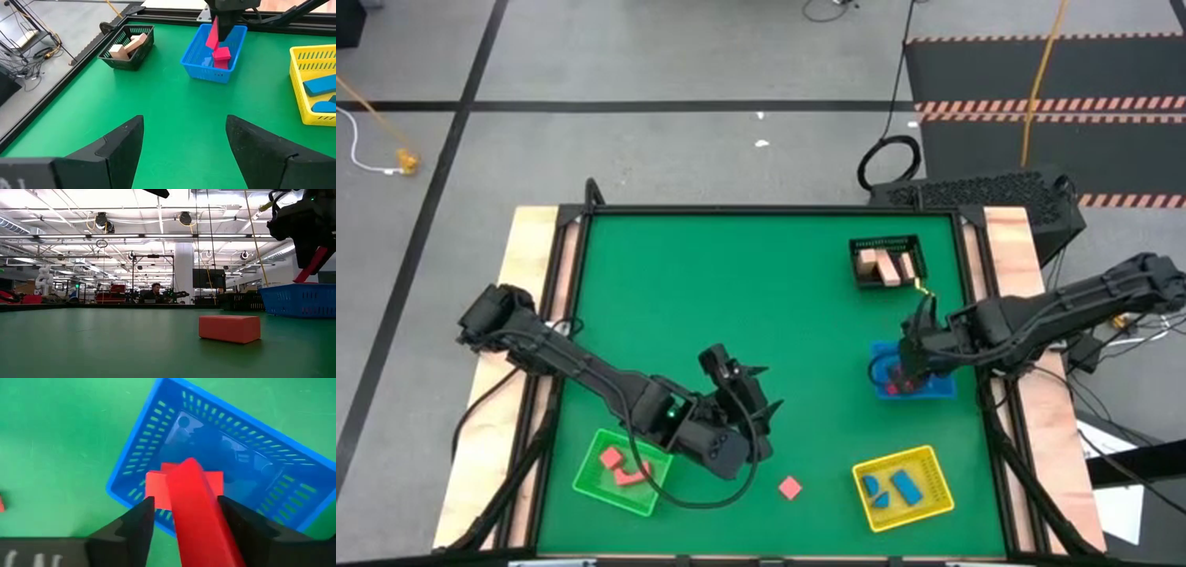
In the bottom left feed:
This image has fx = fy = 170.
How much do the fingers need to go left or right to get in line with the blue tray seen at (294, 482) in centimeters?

right: 10.1 cm

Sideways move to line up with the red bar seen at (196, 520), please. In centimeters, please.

right: 0.3 cm

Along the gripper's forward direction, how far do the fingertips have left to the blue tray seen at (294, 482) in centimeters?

4.1 cm

